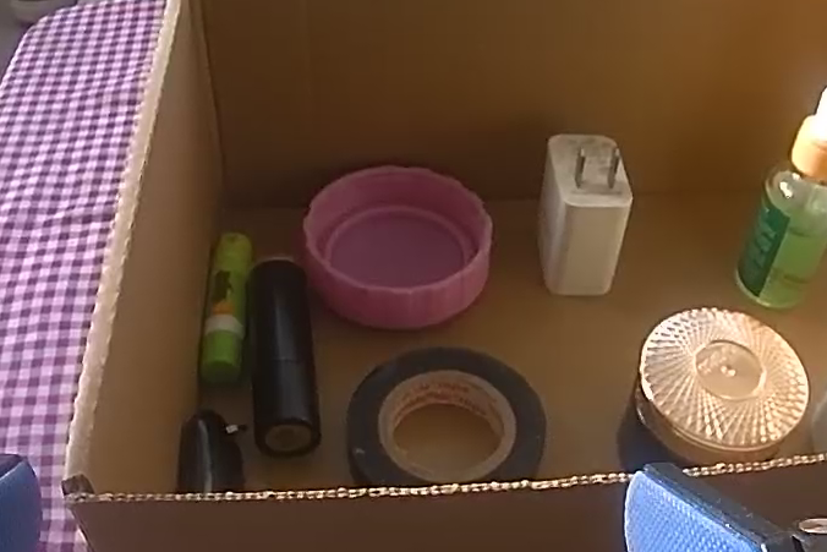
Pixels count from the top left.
Input: camera frame: the location of the pink lid @ (399,247) relative to the green dropper bottle @ (795,209), as left/right, up/down, forward/back distances?
Output: Left by 13.6 cm, then down by 1.3 cm, then forward by 4.3 cm
Input: To get to the black tape roll, what vertical direction in the photo does the pink lid need to move in?
Output: Down
Input: Is the white charger too wide for the jaws at an opening of 7 cm? Yes or no?
Output: No
Input: What 3D move in camera directions (left/right, up/down, forward/back) takes the black tape roll @ (444,419) to the position of the white charger @ (584,213)?
Output: Right by 4.9 cm, then up by 6.5 cm, then forward by 1.8 cm
Input: To end up at the white charger, should the green tube @ (225,307) be nudged left or right?
Output: Right
